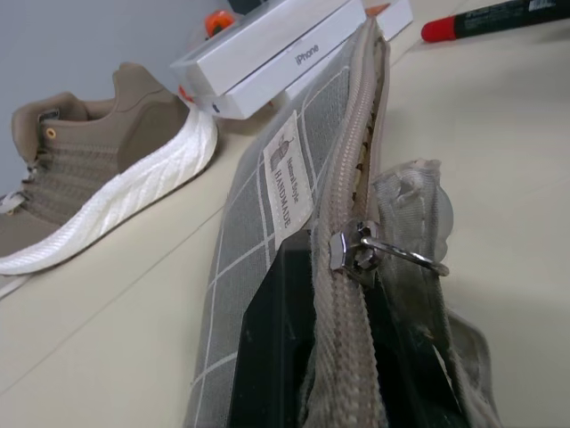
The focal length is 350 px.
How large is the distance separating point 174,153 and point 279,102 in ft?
0.361

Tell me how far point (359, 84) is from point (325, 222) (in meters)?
0.059

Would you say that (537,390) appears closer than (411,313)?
No

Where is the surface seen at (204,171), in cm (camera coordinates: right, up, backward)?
(-7.5, 4.3, -33.3)

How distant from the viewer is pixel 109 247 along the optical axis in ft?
1.009

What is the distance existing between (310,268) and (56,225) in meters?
0.321

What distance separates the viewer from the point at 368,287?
6.5 centimetres

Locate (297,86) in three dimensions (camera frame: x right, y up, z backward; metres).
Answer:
(0.013, 0.121, -0.326)

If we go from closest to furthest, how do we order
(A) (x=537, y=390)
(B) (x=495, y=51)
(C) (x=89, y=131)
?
(A) (x=537, y=390)
(B) (x=495, y=51)
(C) (x=89, y=131)

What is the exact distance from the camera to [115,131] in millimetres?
297

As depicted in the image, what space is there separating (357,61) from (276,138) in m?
0.045

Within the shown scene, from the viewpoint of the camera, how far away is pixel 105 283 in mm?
263

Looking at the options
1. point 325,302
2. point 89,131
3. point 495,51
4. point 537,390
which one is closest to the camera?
point 325,302

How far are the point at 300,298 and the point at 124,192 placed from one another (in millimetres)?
292

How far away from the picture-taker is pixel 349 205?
0.247ft

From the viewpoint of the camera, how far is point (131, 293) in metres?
0.236

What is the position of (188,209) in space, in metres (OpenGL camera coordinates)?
(-0.079, 0.005, -0.290)

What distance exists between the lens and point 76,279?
0.292 m

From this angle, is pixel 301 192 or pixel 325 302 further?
pixel 301 192

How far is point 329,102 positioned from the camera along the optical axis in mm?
122

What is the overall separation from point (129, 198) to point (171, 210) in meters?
0.047

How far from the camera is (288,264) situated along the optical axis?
70 mm

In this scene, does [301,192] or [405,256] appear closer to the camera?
[405,256]
